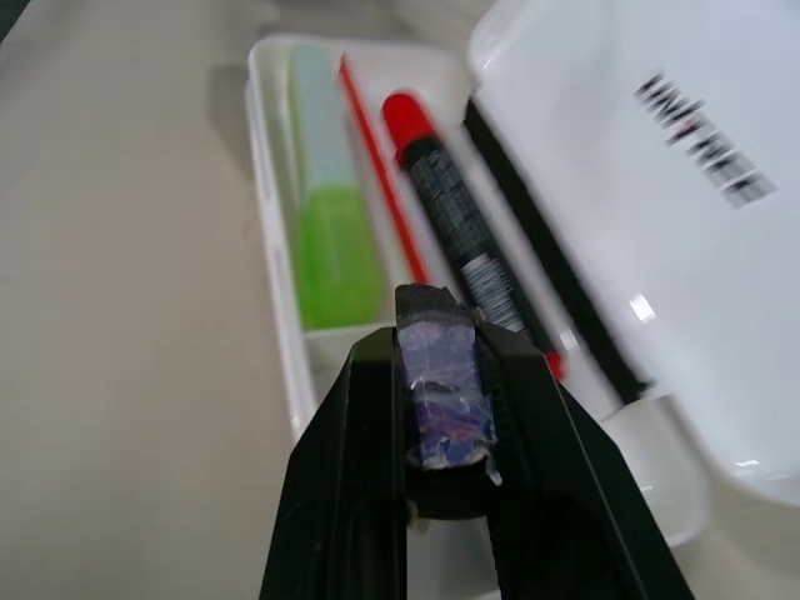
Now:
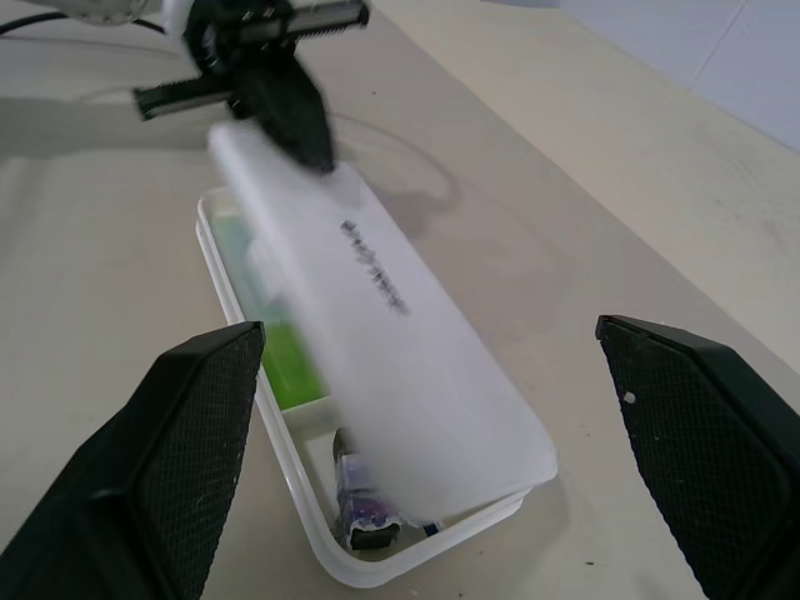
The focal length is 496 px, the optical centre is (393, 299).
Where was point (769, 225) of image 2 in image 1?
out of view
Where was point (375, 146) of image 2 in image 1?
hidden
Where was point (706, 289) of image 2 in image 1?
out of view
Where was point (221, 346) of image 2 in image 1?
on the gripper
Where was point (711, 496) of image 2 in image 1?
on the gripper
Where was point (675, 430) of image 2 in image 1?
on the gripper
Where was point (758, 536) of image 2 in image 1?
on the gripper
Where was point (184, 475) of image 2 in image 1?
on the gripper
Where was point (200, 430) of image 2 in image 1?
on the gripper
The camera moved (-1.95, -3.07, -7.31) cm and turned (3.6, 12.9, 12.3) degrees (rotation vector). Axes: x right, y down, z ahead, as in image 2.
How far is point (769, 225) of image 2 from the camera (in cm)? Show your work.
Match in image 1: out of view, so can't triangulate
Estimated depth ≈ 47.1 cm
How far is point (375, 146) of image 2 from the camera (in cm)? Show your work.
Match in image 1: hidden, so can't triangulate
Estimated depth ≈ 39.8 cm
